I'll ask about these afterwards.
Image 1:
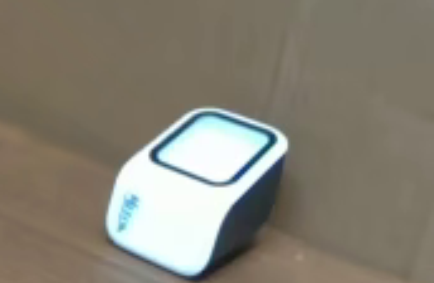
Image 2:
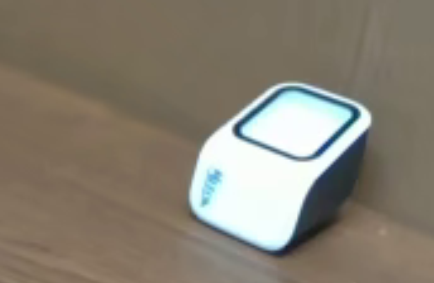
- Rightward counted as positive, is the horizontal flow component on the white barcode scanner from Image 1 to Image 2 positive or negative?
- Positive.
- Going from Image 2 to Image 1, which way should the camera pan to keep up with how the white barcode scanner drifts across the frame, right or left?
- Left.
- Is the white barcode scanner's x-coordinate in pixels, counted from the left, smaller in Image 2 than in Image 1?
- No.
